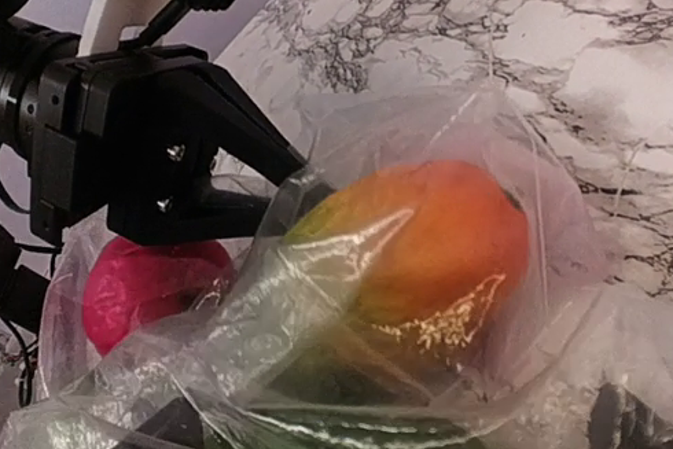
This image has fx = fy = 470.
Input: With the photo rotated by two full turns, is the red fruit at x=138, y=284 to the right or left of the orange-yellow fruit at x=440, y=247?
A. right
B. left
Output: B. left
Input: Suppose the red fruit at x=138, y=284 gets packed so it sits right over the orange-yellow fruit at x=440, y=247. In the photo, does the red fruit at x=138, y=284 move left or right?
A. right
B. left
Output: A. right
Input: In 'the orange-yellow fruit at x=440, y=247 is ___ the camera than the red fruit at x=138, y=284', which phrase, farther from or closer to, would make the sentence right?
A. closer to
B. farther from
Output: A. closer to
